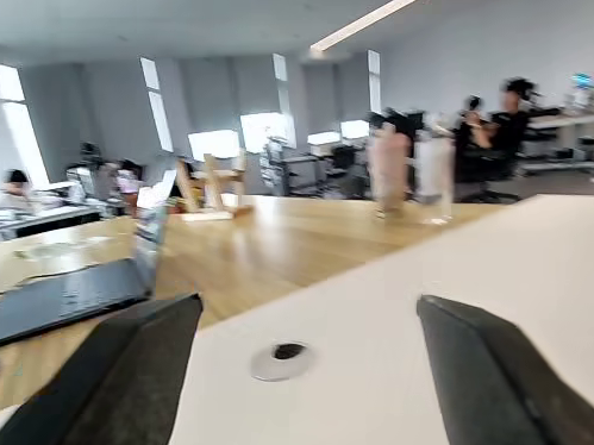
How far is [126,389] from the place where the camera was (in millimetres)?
60

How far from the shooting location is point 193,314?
9.3 cm

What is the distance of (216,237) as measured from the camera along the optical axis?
0.867m

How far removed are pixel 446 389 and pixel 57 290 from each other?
67.9 cm

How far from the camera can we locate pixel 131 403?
61 mm

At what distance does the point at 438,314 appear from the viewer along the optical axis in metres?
0.082

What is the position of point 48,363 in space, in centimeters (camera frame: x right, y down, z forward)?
(-27.6, 15.6, 38.4)

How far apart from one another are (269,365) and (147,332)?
255mm

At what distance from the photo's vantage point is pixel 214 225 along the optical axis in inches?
39.90

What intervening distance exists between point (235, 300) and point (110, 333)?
1.394 feet

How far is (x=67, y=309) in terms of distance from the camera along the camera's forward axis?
1.655 ft

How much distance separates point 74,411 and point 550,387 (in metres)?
0.073

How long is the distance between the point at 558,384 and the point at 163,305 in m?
0.076

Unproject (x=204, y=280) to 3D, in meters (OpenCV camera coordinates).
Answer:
(-0.150, 0.094, 0.575)

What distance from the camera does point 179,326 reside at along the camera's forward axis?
0.272 ft

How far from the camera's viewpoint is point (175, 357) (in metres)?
0.080

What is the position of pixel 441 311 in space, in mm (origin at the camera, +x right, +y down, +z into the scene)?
(33, 21, 82)
